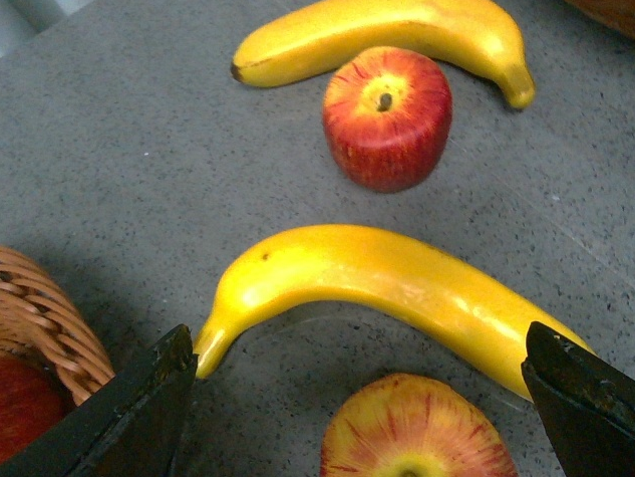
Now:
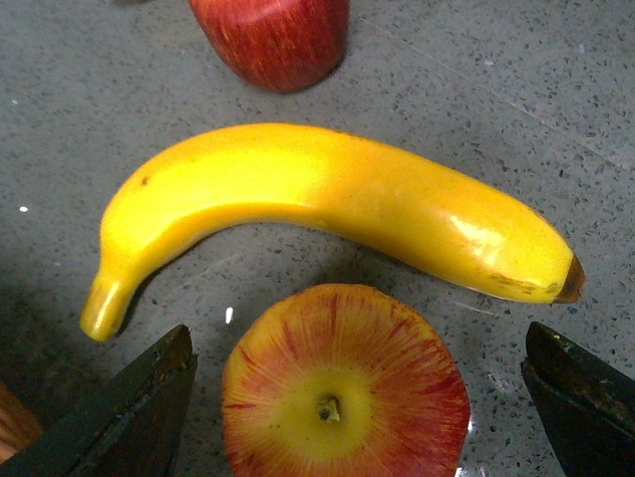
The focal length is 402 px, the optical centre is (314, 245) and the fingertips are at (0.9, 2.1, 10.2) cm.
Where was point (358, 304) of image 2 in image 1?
[446, 406]
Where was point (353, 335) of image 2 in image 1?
[441, 431]
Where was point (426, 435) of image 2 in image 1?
out of view
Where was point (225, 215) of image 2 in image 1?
[322, 293]
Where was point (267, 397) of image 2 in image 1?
[368, 466]
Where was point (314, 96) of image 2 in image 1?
[402, 199]
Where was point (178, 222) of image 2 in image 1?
[286, 294]
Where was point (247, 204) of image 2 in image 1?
[345, 290]
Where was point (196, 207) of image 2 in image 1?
[302, 285]
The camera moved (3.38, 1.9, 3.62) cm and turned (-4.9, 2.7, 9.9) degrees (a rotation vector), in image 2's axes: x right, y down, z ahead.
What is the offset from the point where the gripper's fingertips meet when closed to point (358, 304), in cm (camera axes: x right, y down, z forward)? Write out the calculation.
In image 1: (446, 406)
Lens distortion: small
Without the rotation = (446, 406) rotated by (4.9, -2.7, -9.9) degrees = (444, 343)
Disparity in x = 444 − 358 = 86 px
Pixels from centre = 444 − 314 = 130 px
Depth = (focal length × move right − pixels from centre × move ahead) / disparity = (402 × 3.38 − 130 × 3.62) / 86 = (1358.76 − 470.6) / 86 = 888.16 / 86 = 10.3 cm
Right of the camera = (x − centre x) × depth / focal length = (358 − 314) × 10.3 / 402 = 1.1 cm
Down from the camera = (y − centre y) × depth / focal length = (304 − 245) × 10.3 / 402 = 1.5 cm
Offset = (right, down, depth) − fingertips = (1.1, 1.5, 10.3) − (0.9, 2.1, 10.2) = (0.2, -0.6, 0.1) cm
Between the fingers? yes
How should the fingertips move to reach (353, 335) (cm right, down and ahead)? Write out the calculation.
In image 1: (441, 431)
Lens distortion: small
Without the rotation = (441, 431) rotated by (4.9, -2.7, -9.9) degrees = (442, 367)
Disparity in x = 442 − 353 = 89 px
Pixels from centre = 442 − 314 = 128 px
Depth = (focal length × move right − pixels from centre × move ahead) / disparity = (402 × 3.38 − 128 × 3.62) / 89 = (1358.76 − 463.36) / 89 = 895.4 / 89 = 10.1 cm
Right of the camera = (x − centre x) × depth / focal length = (353 − 314) × 10.1 / 402 = 1.0 cm
Down from the camera = (y − centre y) × depth / focal length = (335 − 245) × 10.1 / 402 = 2.3 cm
Offset = (right, down, depth) − fingertips = (1.0, 2.3, 10.1) − (0.9, 2.1, 10.2) = (0.1, 0.2, -0.1) cm
Between the fingers? yes
